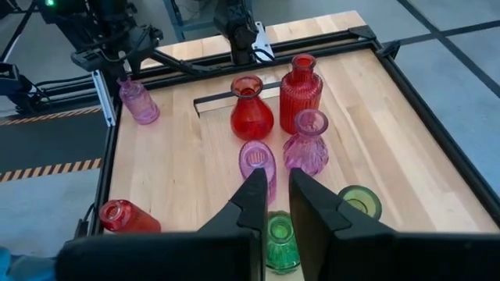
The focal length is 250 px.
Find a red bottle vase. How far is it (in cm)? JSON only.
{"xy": [252, 118], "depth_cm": 38.0}
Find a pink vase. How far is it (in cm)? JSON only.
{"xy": [305, 148], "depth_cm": 31.7}
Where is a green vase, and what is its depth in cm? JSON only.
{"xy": [282, 261], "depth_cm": 26.2}
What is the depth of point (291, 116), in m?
0.386
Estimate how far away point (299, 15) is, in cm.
240.0
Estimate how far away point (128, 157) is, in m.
0.594
